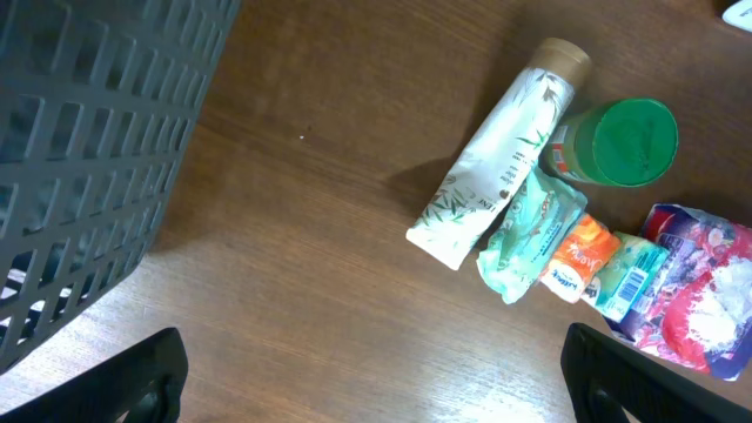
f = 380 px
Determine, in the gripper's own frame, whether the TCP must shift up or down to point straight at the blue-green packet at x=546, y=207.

down

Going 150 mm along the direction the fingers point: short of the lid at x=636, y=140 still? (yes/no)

yes

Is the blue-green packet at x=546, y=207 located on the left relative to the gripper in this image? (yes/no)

no

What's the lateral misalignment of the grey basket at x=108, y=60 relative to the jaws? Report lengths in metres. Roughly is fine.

left 0.12

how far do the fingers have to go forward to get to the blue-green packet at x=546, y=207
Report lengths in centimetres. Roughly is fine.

23

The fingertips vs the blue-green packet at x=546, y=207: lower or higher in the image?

lower

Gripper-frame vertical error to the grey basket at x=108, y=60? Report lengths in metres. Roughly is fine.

up 0.06

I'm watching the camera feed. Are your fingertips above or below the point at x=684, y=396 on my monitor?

above

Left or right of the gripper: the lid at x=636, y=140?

right

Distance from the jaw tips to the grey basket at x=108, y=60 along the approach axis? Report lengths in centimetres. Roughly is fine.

11

